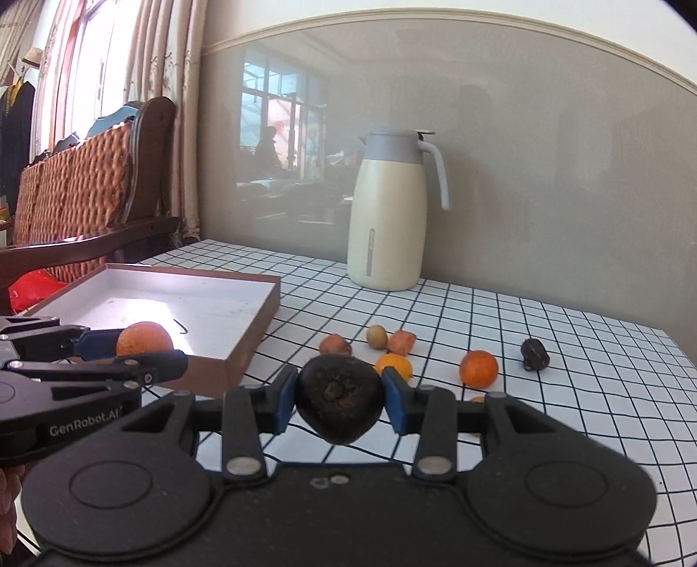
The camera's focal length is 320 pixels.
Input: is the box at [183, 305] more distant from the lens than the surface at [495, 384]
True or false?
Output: True
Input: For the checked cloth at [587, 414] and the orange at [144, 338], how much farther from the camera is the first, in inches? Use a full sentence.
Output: The camera's distance to the checked cloth at [587, 414] is greater than its distance to the orange at [144, 338] by 3.5 in.
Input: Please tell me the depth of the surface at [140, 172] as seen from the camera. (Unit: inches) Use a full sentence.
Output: Relative to the camera, the surface at [140, 172] sits at a depth of 26.1 in.
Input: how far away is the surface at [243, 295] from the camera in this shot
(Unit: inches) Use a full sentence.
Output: In this image, the depth of the surface at [243, 295] is roughly 18.1 in.
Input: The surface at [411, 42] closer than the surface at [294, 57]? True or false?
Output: True
